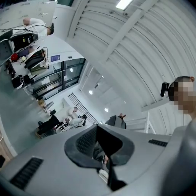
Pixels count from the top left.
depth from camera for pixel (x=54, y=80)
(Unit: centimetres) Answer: 338.8
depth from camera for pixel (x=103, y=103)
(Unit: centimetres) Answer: 617.2
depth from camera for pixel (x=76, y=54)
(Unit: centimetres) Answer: 266.4
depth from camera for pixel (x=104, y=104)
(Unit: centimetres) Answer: 618.8
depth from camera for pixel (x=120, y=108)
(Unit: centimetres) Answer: 513.6
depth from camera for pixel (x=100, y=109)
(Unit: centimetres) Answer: 701.0
